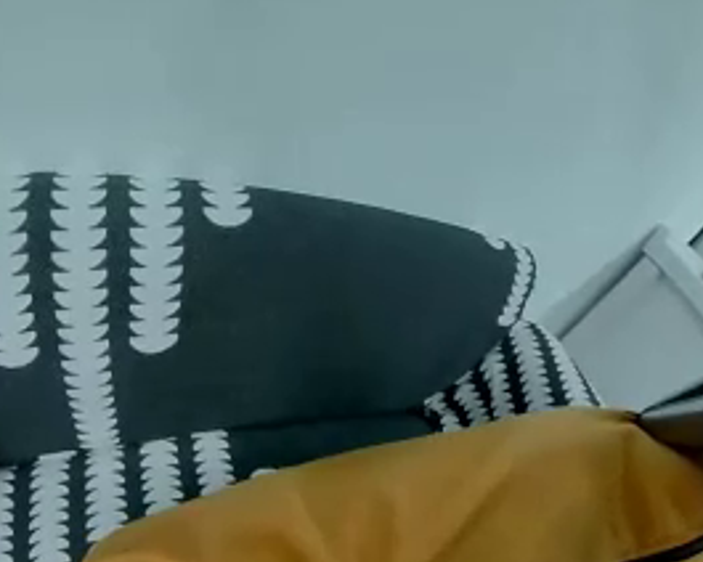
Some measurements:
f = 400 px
Question: What is the distance between the camera and pixel (x=677, y=242)?
[1] 126.5 centimeters
[2] 84.6 centimeters
Answer: 2

Question: Compare pixel (x=274, y=372) with pixel (x=226, y=284): which one is closer to the camera?
[1] pixel (x=274, y=372)
[2] pixel (x=226, y=284)
Answer: 2

Question: Quick one: depth of pixel (x=120, y=234)?
[1] 34.2 centimeters
[2] 61.9 centimeters
Answer: 1

Question: Figure out the depth difference between pixel (x=452, y=67) and the closer pixel (x=210, y=115)
[1] 3.2 centimeters
[2] 6.3 centimeters
Answer: 2

Question: Estimate how far pixel (x=210, y=115) lies from pixel (x=274, y=372) in the physical scene.
[1] 13.9 centimeters
[2] 123.6 centimeters
[3] 28.9 centimeters
[4] 59.7 centimeters
Answer: 3

Question: Looking at this photo, what's the depth of pixel (x=49, y=475)?
[1] 22.1 centimeters
[2] 36.8 centimeters
Answer: 2

Question: what's the real distance pixel (x=120, y=234) to pixel (x=226, y=284)
[1] 11.2 centimeters
[2] 16.7 centimeters
Answer: 1

